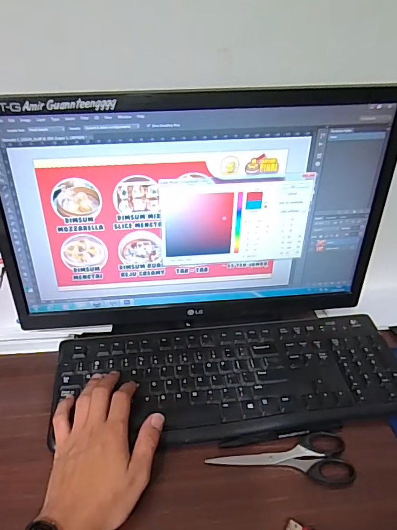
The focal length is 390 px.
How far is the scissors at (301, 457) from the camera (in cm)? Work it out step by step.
Opposite edges: (208, 458), (350, 485)
Physical size parallel to the image plane ~ 15.8 cm
Apparent size = sqrt((350 - 208)**2 + (485 - 458)**2) = 145 px
Distance from the camera = focal length * physical size / apparent size = 390 * 15.8 / 145 = 42.5 cm
